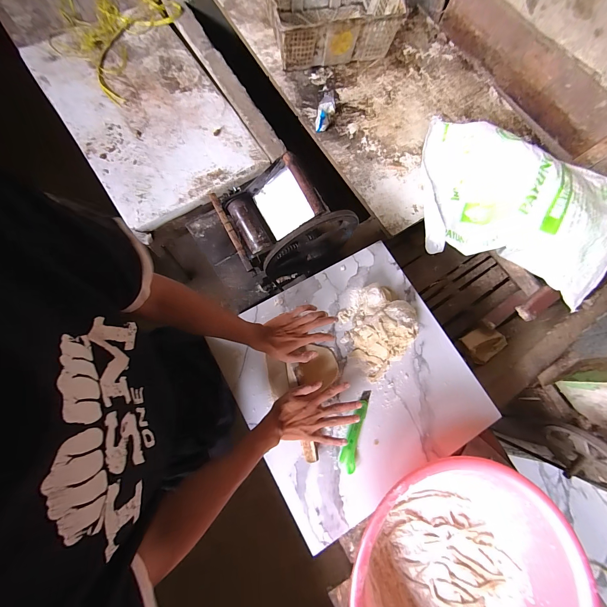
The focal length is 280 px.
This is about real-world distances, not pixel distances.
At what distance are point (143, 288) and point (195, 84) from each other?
106.0 cm

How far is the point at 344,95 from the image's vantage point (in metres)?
1.07

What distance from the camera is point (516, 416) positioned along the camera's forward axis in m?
0.92

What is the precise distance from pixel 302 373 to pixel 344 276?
252mm

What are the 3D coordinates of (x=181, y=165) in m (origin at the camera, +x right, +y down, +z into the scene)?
(-0.412, -0.466, 0.960)

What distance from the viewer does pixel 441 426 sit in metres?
0.62

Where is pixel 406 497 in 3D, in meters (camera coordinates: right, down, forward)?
(0.214, 0.401, 0.588)

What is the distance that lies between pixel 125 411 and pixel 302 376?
1.161ft

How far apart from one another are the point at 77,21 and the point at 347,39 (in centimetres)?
98.1

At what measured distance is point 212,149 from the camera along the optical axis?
993 mm

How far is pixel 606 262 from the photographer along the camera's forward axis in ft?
2.82

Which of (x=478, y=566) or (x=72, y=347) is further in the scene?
(x=478, y=566)

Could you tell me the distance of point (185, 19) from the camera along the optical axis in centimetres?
108.4

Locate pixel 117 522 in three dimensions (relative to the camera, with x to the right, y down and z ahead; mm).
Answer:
(-165, 194, 251)

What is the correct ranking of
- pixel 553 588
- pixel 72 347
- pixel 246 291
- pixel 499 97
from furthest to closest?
pixel 499 97 > pixel 246 291 > pixel 553 588 > pixel 72 347

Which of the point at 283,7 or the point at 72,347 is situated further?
the point at 283,7

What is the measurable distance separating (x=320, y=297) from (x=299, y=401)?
241mm

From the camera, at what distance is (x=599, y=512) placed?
133.0cm

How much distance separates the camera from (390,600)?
53.7 centimetres

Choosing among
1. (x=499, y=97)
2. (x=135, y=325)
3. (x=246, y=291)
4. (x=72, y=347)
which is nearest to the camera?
(x=72, y=347)

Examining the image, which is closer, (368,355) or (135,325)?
(135,325)

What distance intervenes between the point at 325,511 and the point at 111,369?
50.6cm

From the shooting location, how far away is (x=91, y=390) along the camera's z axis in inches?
9.77
